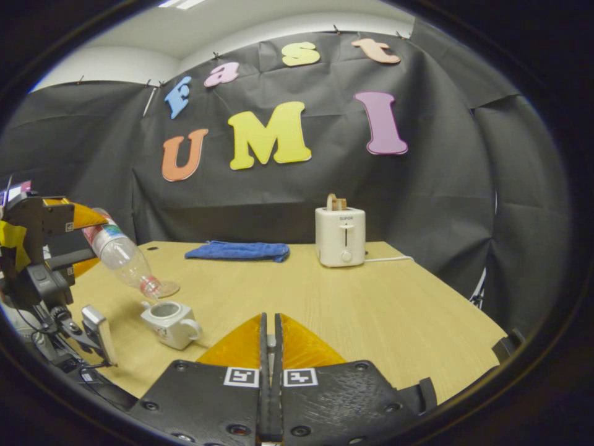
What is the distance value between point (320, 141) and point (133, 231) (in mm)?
1159

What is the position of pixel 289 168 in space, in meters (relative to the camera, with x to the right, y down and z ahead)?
(-0.024, -0.235, 0.732)

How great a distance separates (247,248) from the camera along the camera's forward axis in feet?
2.153

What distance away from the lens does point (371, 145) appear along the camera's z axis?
61.6 centimetres

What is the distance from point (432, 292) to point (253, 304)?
363 mm

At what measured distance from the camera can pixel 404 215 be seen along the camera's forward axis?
25.72 inches

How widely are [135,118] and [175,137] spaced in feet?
1.673

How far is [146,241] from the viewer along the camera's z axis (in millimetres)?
911

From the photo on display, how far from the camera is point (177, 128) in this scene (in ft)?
2.797

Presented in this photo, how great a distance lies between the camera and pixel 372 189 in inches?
26.33

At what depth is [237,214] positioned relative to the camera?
2.588 ft

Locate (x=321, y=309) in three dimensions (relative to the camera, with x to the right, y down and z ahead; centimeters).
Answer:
(4.6, 16.8, 31.2)

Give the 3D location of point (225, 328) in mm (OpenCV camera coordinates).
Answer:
(-105, 183, 247)

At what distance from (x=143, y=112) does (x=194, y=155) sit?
0.788m

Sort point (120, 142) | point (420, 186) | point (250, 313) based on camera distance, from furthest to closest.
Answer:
point (120, 142) > point (420, 186) > point (250, 313)

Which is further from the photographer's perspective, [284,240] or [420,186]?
[284,240]

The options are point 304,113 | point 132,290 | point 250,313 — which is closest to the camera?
point 250,313

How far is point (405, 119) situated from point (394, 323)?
722 millimetres

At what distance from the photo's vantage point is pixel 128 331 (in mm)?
178

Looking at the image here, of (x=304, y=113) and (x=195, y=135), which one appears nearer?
(x=304, y=113)

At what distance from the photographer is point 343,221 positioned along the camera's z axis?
1.615ft

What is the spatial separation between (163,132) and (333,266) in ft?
4.019
